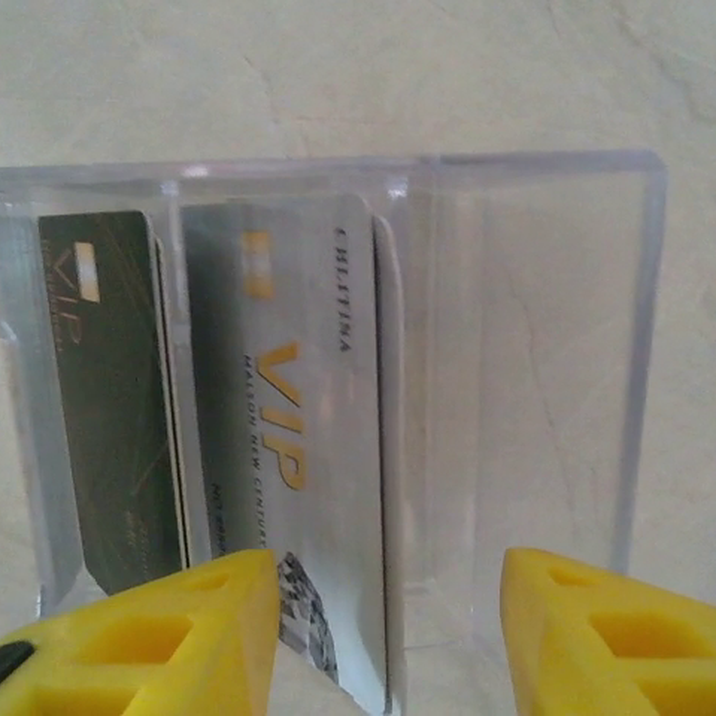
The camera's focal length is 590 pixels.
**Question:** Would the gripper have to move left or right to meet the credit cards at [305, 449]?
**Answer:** Left

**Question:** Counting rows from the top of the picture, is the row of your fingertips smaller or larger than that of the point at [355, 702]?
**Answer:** Smaller

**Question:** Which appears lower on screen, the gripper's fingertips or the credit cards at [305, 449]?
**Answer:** The gripper's fingertips

